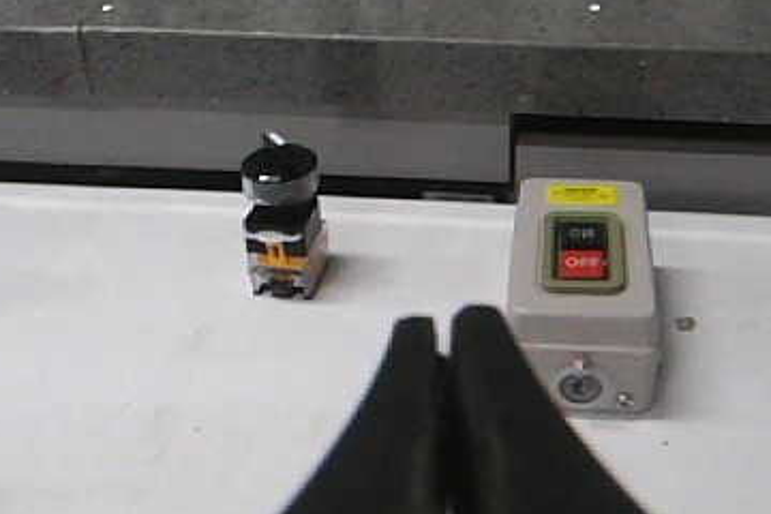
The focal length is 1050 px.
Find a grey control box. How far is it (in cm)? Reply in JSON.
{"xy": [585, 318], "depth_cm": 39.6}
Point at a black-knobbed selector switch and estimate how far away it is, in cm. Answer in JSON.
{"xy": [285, 221], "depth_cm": 47.1}
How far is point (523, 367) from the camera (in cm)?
9.8
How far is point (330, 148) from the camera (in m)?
0.568
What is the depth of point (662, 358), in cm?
44.6
